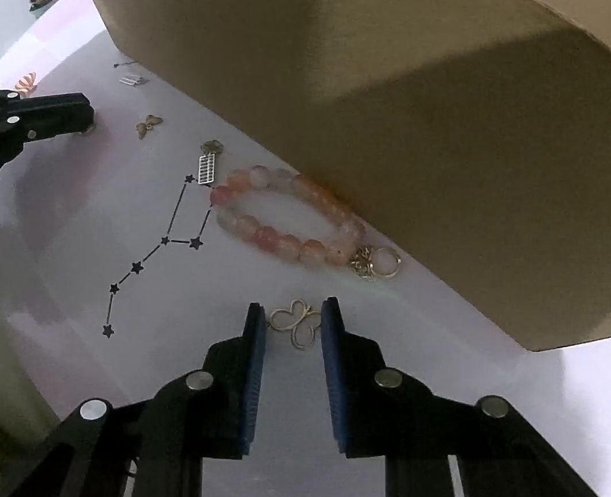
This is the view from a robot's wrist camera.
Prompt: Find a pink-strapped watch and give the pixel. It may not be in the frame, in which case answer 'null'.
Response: null

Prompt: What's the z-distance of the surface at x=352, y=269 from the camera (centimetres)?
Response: 14.4 cm.

